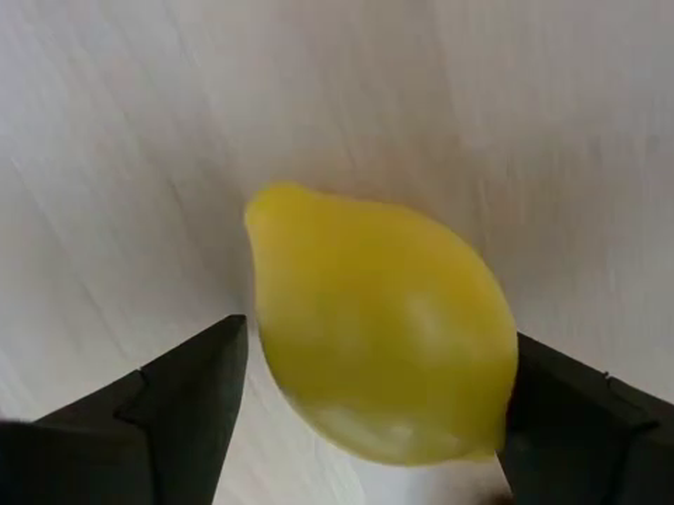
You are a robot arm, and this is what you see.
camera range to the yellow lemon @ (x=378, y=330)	79 mm.
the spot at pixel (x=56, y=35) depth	85 mm.
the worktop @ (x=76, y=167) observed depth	95 mm.
